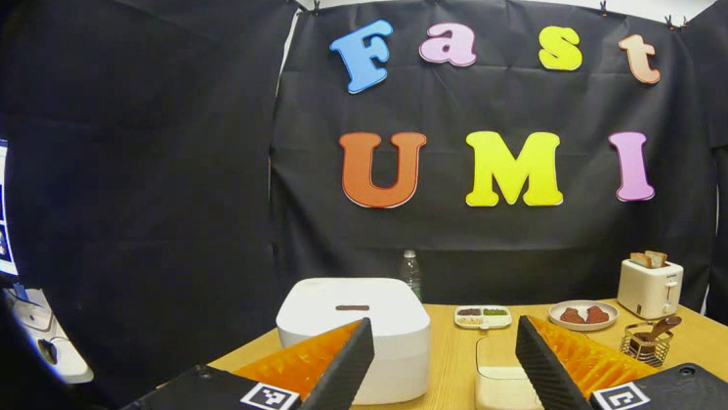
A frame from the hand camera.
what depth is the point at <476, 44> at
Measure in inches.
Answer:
The camera is 40.5 inches from the point at <476, 44>.
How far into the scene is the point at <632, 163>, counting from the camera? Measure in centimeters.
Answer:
Estimated at 79.3 centimeters.
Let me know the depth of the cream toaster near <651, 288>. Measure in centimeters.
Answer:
The depth is 50.9 centimeters.
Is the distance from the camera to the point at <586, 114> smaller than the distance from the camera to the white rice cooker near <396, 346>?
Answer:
no
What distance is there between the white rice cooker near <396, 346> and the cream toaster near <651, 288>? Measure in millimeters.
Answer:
It's about 672 millimeters.
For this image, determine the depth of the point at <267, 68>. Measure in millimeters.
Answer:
1097 millimeters, roughly.
